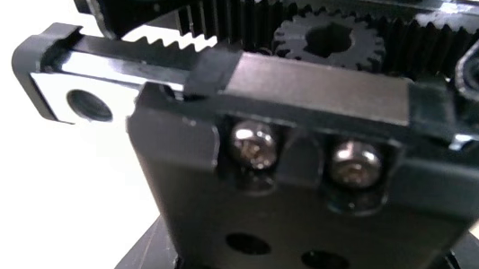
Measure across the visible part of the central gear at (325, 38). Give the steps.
Actual size ~ 1.6 cm
Endpoints: (276, 30), (383, 48)
Size in pixels = sqrt((383 - 276)**2 + (48 - 30)**2) = 109 px
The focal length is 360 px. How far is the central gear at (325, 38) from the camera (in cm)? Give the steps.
Distance = focal length * actual size / size in pixels = 360 * 1.6 / 109 = 5.3 cm
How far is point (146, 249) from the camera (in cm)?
6.7
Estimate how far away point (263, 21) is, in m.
0.062
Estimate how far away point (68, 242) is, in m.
0.089
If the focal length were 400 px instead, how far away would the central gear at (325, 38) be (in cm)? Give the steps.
Distance = focal length * actual size / size in pixels = 400 * 1.6 / 109 = 5.9 cm
